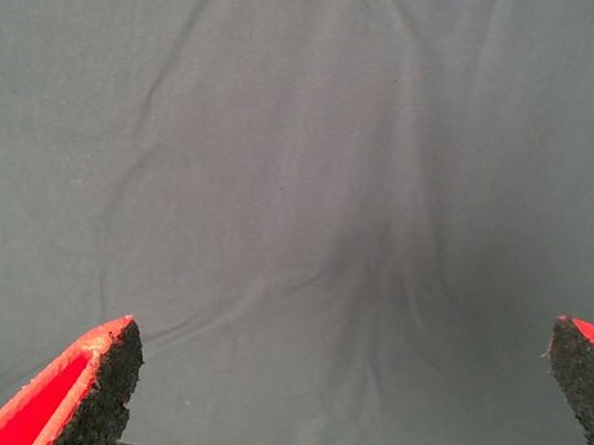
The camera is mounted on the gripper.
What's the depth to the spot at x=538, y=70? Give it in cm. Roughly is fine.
Approx. 26 cm.

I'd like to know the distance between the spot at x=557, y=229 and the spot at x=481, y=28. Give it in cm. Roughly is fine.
Approx. 12 cm.

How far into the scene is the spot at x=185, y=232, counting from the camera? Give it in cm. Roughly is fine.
Approx. 28 cm.

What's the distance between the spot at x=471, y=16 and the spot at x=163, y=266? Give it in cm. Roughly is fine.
Approx. 21 cm.

